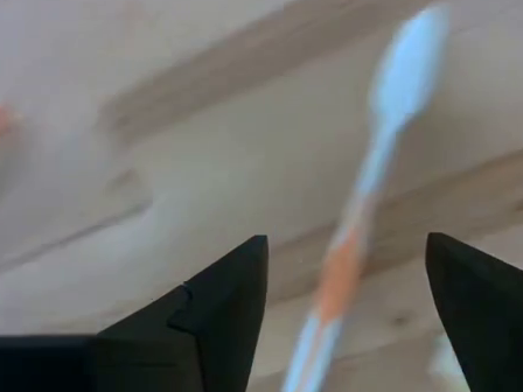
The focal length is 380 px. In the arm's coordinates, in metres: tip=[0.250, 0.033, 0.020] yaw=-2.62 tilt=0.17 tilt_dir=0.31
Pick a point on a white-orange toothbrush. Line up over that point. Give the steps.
White-orange toothbrush: at (350, 235)
Where the gripper would land: (362, 213)
Gap right in the image ≈ -0.004 m
Gap up in the image ≈ -0.009 m
Image right, in the arm's axes = (cos(yaw), sin(yaw)) = (cos(-2.62), sin(-2.62)) = (-0.867, -0.498)
Image up, in the arm's axes = (-sin(yaw), cos(yaw)) = (0.498, -0.867)
Move = gap right × image right + gap up × image up = -0.004 × (-0.867, -0.498) + (-0.009) × (0.498, -0.867) = (-0.001, 0.010) m
Goal = tip + move = (0.250, 0.033) + (-0.001, 0.010) = (0.249, 0.043) m
Distance to move = √((-0.001)² + 0.010²) = 0.010 m
Lined up already (within 0.02 m)? 0.010 < 0.02, so yes
